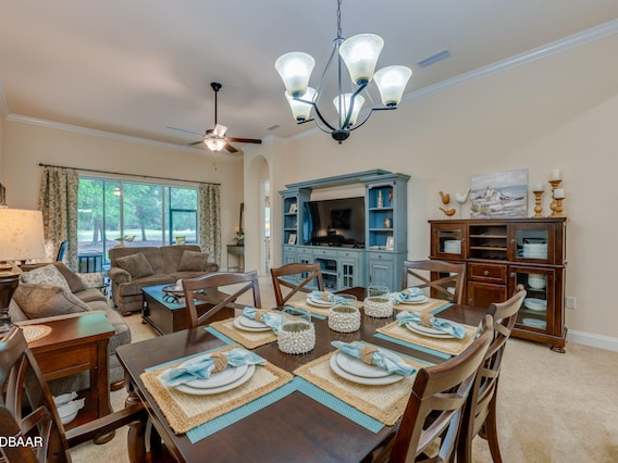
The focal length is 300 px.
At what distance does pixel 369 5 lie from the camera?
2.61m

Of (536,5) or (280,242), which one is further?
(280,242)

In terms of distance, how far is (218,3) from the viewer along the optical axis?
256 cm

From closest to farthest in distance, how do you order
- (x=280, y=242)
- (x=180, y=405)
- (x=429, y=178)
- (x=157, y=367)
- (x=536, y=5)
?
(x=180, y=405)
(x=157, y=367)
(x=536, y=5)
(x=429, y=178)
(x=280, y=242)

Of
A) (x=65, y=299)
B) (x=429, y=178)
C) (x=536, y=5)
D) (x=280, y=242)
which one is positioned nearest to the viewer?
(x=65, y=299)

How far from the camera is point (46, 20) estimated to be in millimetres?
2735

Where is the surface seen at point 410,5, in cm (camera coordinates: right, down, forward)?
(87, -194, 263)

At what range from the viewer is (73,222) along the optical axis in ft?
17.7

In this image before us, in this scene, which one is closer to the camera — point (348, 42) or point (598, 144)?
point (348, 42)

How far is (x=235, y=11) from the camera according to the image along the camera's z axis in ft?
8.69

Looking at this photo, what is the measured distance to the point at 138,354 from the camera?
115 cm

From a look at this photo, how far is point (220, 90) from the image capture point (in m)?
4.11

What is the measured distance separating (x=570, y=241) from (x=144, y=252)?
5.80 meters

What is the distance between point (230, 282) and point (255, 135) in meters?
4.86

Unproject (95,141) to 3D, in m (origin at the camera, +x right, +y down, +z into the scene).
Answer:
(-4.11, -1.72, 5.74)

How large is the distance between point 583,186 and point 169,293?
4.40 m

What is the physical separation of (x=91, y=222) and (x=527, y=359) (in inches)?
277

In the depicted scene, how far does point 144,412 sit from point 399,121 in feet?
15.1

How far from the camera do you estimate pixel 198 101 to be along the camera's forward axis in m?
4.47

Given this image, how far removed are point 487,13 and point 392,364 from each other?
324cm

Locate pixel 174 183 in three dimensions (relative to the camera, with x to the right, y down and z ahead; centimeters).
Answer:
(-304, -109, 678)

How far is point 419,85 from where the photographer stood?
4.07 metres

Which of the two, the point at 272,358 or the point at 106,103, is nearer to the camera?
the point at 272,358
